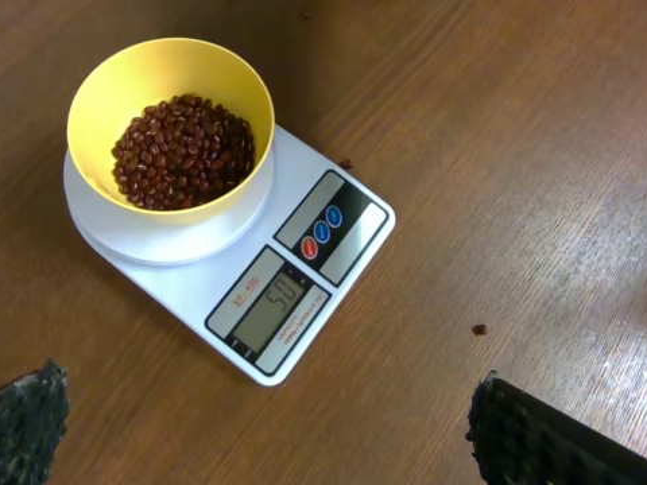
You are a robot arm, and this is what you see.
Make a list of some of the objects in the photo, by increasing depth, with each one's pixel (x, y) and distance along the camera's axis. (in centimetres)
- yellow bowl: [142, 74]; 28.4 cm
- white digital kitchen scale: [258, 279]; 29.0 cm

